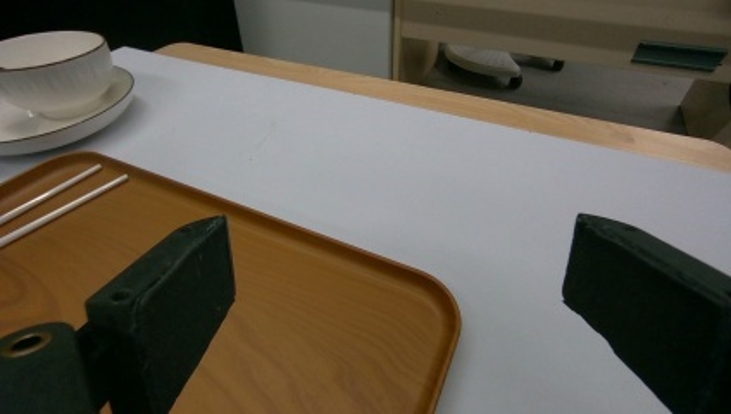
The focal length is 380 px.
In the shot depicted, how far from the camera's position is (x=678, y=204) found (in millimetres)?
294

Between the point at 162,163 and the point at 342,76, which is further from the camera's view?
the point at 342,76

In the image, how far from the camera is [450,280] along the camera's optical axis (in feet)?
0.80

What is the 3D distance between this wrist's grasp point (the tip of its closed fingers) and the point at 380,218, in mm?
176

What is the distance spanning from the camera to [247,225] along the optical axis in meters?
0.28

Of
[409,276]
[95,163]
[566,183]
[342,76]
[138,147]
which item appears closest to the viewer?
[409,276]

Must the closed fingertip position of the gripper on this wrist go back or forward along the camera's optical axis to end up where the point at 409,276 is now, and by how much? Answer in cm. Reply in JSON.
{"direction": "forward", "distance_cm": 12.5}

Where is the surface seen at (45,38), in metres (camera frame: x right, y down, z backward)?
(-0.351, -0.185, -0.410)

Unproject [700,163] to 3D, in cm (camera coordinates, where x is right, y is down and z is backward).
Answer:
(32.6, -4.2, -36.1)

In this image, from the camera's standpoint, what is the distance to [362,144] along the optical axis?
36.4 centimetres

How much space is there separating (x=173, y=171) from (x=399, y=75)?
126.6 cm

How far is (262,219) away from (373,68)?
1.32 m

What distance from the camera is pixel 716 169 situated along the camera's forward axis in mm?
354

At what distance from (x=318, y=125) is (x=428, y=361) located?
0.27 meters

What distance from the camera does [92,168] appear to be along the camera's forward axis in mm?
333

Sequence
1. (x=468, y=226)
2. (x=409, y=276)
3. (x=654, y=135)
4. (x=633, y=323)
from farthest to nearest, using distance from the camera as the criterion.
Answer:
(x=654, y=135) > (x=468, y=226) > (x=409, y=276) > (x=633, y=323)

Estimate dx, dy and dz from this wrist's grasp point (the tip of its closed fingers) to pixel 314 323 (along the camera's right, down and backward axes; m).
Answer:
(-0.038, 0.062, -0.108)

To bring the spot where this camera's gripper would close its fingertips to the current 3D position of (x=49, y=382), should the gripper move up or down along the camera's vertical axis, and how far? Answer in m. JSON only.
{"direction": "down", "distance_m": 0.017}

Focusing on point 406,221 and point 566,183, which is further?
point 566,183

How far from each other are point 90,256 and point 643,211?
41.1 cm

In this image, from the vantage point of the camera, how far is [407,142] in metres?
0.36

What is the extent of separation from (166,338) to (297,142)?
314mm

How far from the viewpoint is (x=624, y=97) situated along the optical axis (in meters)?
1.58

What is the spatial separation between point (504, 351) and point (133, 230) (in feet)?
0.88

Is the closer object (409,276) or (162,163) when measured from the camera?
(409,276)

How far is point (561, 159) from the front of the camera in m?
0.34

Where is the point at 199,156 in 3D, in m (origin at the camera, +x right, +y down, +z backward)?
(-0.157, -0.048, -0.354)
